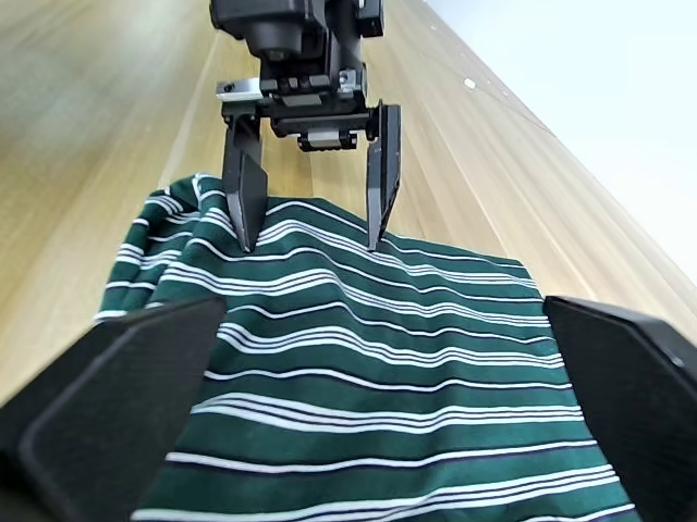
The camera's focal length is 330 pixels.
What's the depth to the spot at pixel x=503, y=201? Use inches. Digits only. 17.1
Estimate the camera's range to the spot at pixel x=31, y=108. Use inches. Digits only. 8.2
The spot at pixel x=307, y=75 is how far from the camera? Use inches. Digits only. 7.2
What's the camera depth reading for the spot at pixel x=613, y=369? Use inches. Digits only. 2.8
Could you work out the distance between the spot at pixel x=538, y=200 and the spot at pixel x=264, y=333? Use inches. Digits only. 18.4
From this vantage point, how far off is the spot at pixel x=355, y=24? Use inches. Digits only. 7.8
